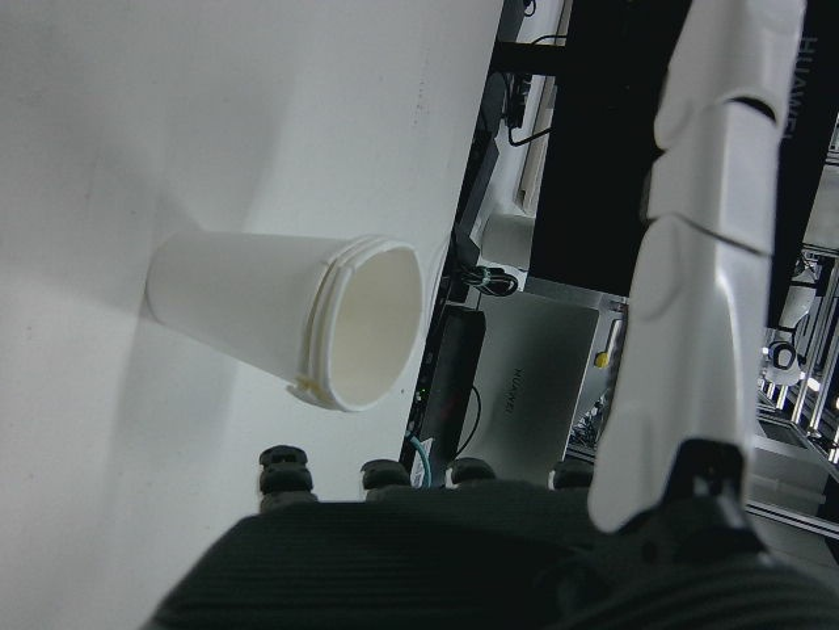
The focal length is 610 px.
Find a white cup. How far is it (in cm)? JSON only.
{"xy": [289, 316], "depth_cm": 24.0}
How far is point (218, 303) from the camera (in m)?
0.267
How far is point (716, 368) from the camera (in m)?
0.079
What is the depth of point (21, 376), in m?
0.250
